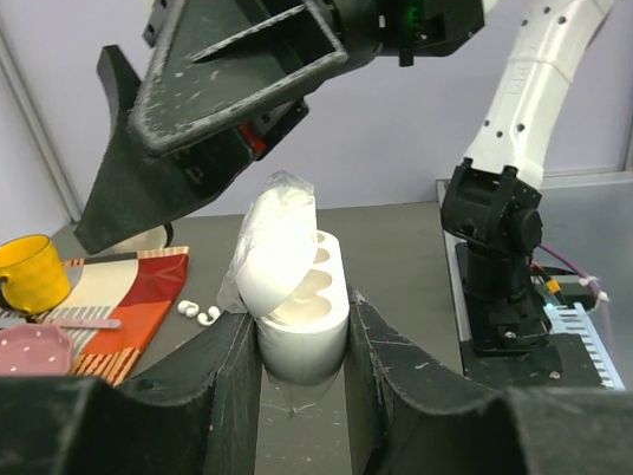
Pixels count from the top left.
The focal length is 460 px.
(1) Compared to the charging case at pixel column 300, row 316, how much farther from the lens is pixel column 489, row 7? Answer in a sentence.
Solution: From the camera, pixel column 489, row 7 is more distant than the charging case at pixel column 300, row 316 by 206 mm.
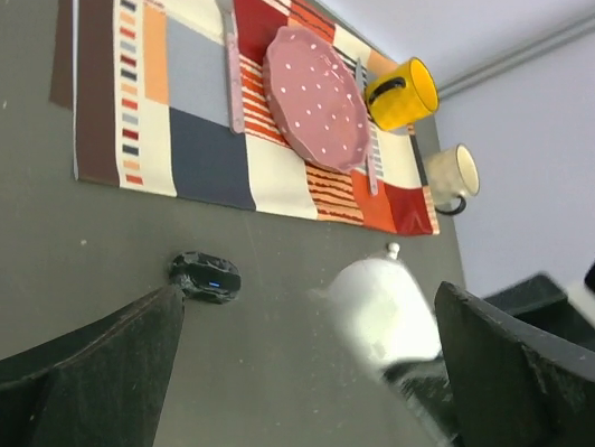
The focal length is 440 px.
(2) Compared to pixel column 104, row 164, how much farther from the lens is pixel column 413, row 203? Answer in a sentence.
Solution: From the camera, pixel column 413, row 203 is more distant than pixel column 104, row 164 by 349 mm.
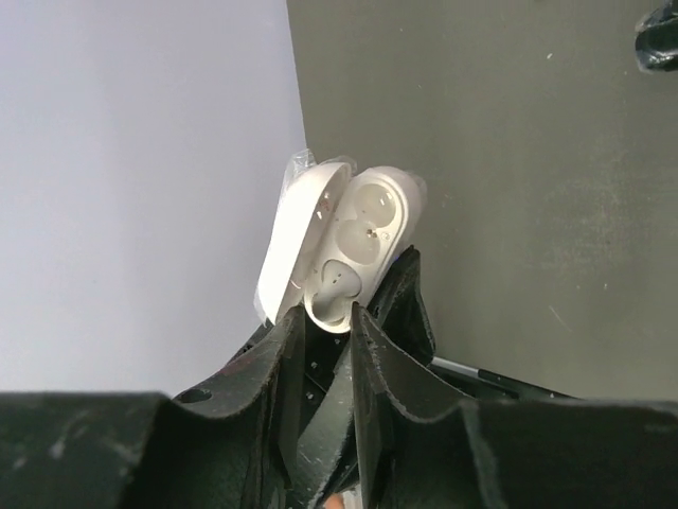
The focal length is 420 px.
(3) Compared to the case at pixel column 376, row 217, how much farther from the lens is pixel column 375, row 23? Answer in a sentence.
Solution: From the camera, pixel column 375, row 23 is more distant than the case at pixel column 376, row 217 by 348 mm.
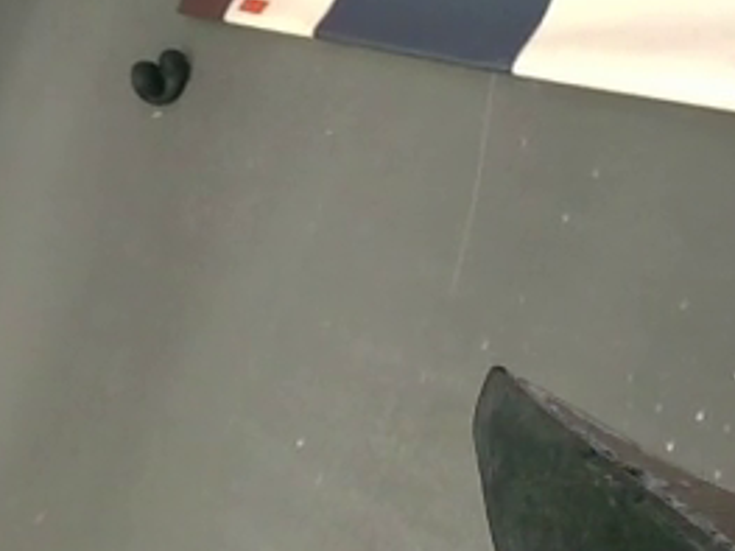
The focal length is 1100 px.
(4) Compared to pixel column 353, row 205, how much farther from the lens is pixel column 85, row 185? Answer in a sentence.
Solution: From the camera, pixel column 85, row 185 is more distant than pixel column 353, row 205 by 87 mm.
